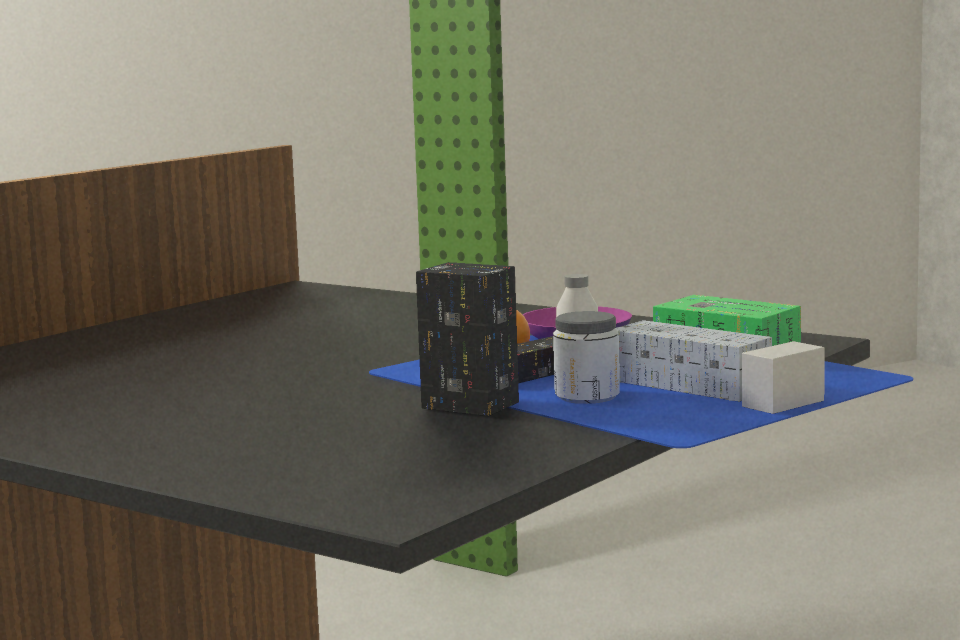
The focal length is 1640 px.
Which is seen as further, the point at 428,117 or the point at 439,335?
the point at 428,117

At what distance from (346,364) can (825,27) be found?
3.396 metres

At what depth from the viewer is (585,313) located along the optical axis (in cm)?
198.8

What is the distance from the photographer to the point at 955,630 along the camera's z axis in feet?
10.707

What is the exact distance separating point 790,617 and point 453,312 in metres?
1.712

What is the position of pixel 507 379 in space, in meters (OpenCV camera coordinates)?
(0.033, 0.071, 1.945)

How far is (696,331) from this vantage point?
202.4 cm

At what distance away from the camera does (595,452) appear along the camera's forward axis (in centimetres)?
175.4

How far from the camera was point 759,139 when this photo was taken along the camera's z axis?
16.871 feet

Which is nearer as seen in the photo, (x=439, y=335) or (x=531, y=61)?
(x=439, y=335)

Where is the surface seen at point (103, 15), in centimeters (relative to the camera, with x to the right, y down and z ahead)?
(-92.9, -75.2, 404.1)

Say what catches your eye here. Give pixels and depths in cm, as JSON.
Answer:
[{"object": "box", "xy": [783, 377], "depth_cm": 188.1}]

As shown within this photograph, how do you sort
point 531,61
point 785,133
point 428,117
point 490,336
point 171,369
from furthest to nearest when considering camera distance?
point 785,133 → point 531,61 → point 428,117 → point 171,369 → point 490,336

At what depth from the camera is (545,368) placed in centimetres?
209.9

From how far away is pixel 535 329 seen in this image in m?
2.256

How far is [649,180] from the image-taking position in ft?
16.246

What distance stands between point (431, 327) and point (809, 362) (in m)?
0.443

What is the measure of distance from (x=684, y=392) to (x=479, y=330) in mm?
277
